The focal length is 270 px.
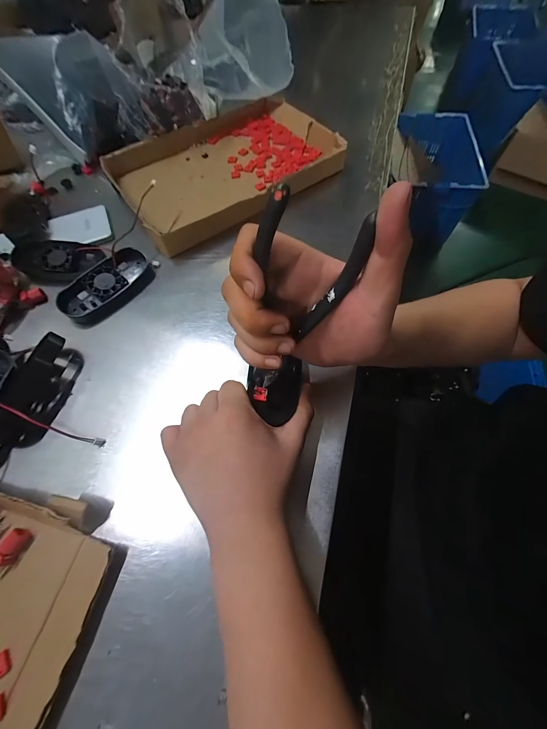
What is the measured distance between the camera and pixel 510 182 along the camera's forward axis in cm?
154.4

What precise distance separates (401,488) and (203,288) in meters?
0.499

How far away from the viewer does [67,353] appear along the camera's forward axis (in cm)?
31.7

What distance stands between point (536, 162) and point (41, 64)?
2.193 metres

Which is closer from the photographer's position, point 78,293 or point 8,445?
point 8,445

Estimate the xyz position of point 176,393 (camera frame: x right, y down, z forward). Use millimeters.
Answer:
(-98, 29, 276)

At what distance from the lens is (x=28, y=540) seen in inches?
9.00

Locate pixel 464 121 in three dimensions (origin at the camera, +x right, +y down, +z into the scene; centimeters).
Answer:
(100.8, -128.6, 144.7)

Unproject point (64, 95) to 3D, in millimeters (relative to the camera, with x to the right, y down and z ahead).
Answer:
(-331, -428, 435)

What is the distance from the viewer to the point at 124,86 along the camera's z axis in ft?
1.384

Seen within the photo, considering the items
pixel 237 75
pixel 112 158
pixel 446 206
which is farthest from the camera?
pixel 446 206

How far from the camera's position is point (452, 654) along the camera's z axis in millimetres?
336

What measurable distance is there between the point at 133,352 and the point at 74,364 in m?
0.080

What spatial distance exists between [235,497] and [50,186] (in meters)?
0.570

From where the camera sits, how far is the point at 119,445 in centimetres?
26.4

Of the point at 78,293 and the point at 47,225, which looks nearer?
the point at 78,293

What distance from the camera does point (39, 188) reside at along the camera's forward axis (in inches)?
17.12

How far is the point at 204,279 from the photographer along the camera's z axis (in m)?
0.350

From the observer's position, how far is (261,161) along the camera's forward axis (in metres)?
0.446

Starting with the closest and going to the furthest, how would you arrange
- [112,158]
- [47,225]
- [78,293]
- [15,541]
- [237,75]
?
1. [15,541]
2. [78,293]
3. [47,225]
4. [112,158]
5. [237,75]

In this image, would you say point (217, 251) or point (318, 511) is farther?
point (217, 251)

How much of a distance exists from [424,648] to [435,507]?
8.03 inches

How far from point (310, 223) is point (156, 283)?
0.236m
